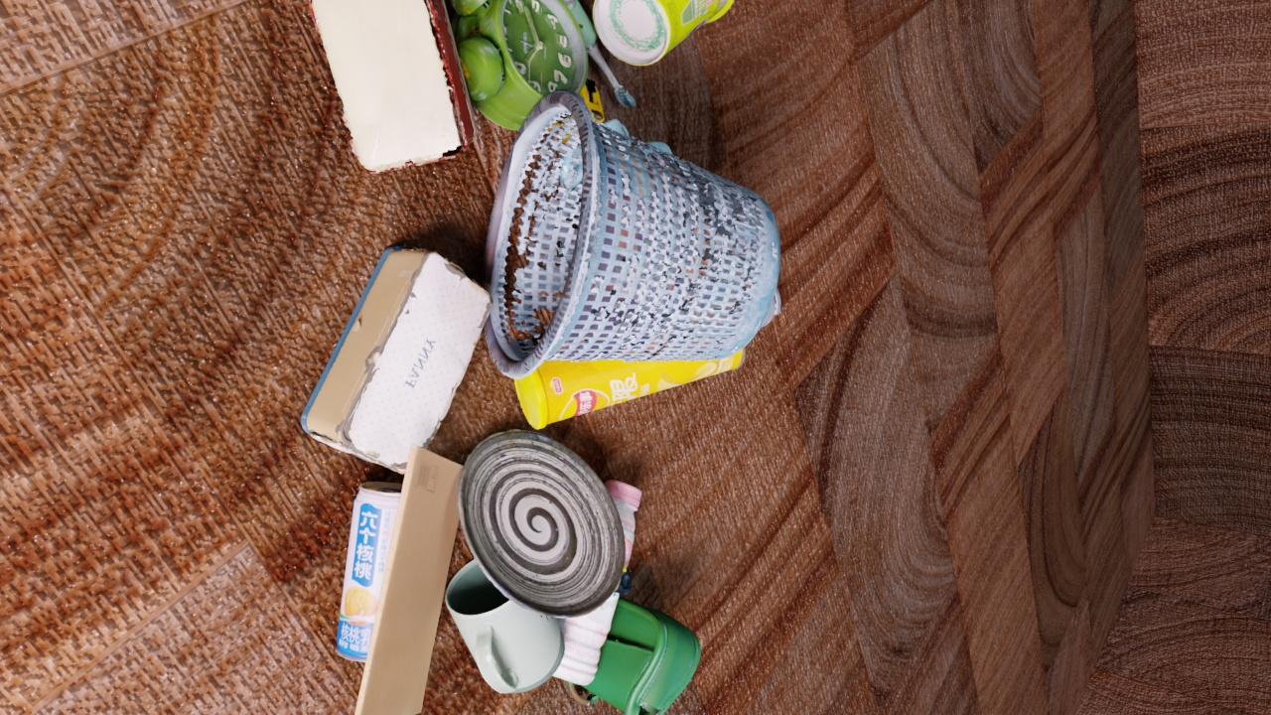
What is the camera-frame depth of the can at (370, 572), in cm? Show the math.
Opposite edges: (381, 482), (344, 658)
Real size parallel to the image plane ≈ 14.5 cm
Apparent size = √((381 − 344)² + (658 − 482)²) = 180 px
Focal length ≈ 910 px
Depth = focal length × real size ÷ apparent size = 910 × 14.5 ÷ 180 = 73.3 cm
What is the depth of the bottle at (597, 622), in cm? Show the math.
Opposite edges: (630, 484), (569, 682)
Real size parallel to the image plane ≈ 20.7 cm
Apparent size = √((630 − 569)² + (682 − 484)²) = 207 px
Depth = focal length × real size ÷ apparent size = 910 × 20.7 ÷ 207 = 91.0 cm
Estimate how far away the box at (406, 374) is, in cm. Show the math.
Opposite edges: (447, 259), (349, 454)
Real size parallel to the image plane ≈ 17.4 cm
Apparent size = √((447 − 349)² + (454 − 259)²) = 218 px
Depth = focal length × real size ÷ apparent size = 910 × 17.4 ÷ 218 = 72.6 cm
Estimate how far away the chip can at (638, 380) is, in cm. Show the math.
Opposite edges: (524, 416), (744, 349)
Real size parallel to the image plane ≈ 21.6 cm
Apparent size = √((744 − 524)² + (416 − 349)²) = 230 px
Depth = focal length × real size ÷ apparent size = 910 × 21.6 ÷ 230 = 85.5 cm
